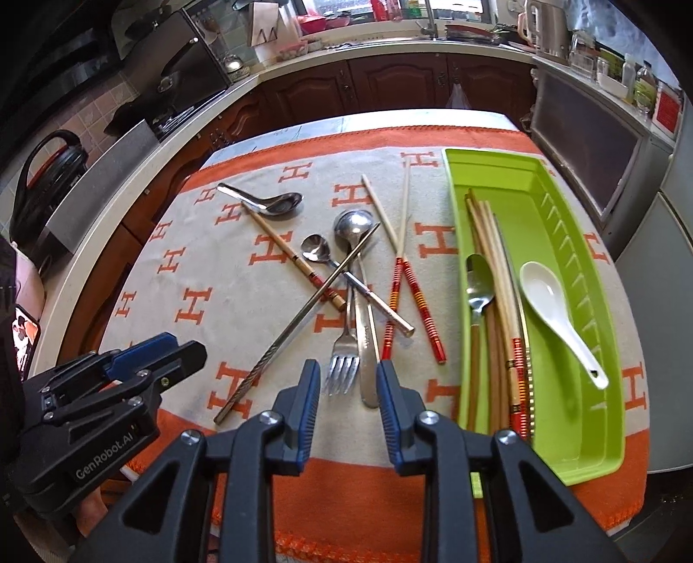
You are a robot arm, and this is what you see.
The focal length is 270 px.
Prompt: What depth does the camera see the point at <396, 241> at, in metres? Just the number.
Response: 0.235

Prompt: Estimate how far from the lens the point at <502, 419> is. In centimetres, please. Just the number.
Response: 13.6

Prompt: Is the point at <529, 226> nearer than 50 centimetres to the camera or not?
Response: yes

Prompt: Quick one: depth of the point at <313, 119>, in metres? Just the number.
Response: 0.903

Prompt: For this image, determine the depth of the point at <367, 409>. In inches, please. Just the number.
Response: 6.7

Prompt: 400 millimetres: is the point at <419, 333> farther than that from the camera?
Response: no

